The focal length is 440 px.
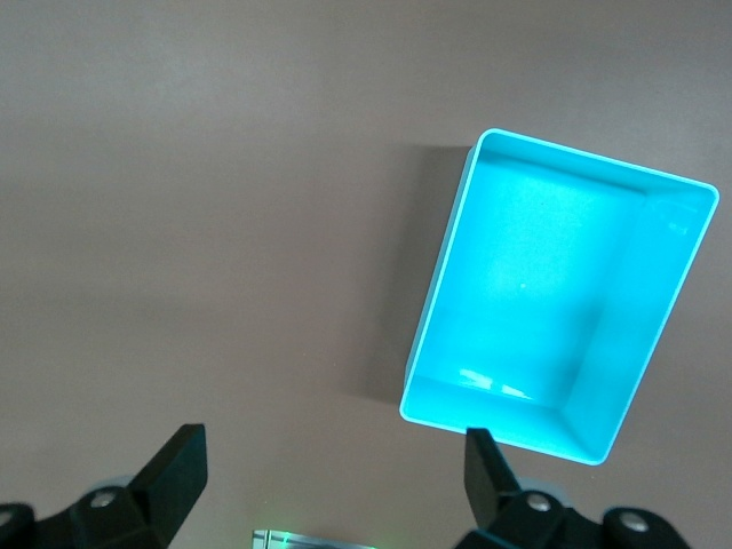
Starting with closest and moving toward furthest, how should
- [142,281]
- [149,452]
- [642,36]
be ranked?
[642,36] → [142,281] → [149,452]

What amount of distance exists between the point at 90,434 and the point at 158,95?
47.7cm

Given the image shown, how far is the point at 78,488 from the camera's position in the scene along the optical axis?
0.65m

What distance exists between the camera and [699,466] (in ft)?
1.95

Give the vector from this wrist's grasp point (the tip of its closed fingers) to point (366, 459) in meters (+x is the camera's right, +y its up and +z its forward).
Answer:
(0.008, -0.196, 0.453)

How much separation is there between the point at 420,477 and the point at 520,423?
7.36 inches

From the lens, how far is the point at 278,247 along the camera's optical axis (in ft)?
1.81

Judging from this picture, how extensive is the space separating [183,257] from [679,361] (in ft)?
2.13

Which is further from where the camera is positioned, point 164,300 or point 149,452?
point 149,452

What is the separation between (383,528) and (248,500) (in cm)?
20.2

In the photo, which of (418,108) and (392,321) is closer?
(418,108)

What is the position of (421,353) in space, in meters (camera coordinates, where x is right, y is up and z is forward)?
(0.068, -0.101, 0.576)

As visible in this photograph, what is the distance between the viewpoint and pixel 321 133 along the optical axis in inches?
20.41

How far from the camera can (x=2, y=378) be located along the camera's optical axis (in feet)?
2.01

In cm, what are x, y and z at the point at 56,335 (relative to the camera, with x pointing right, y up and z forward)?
(-42.3, -8.1, 59.4)

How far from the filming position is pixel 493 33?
1.593ft

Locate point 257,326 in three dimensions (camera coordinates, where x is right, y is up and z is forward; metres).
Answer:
(-0.145, -0.066, 0.578)

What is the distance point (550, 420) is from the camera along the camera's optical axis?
0.54 m

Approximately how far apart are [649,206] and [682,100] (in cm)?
12.1

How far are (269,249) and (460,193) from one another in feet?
0.80

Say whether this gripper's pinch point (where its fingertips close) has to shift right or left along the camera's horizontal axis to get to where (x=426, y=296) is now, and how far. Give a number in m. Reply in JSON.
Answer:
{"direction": "right", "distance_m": 0.083}

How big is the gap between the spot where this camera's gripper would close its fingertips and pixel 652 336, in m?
0.40

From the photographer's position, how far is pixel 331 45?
0.50 meters

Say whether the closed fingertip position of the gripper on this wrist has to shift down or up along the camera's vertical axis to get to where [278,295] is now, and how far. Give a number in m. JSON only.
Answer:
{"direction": "up", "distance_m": 0.035}

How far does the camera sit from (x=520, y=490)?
0.11 meters

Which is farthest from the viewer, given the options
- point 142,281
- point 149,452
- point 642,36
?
point 149,452
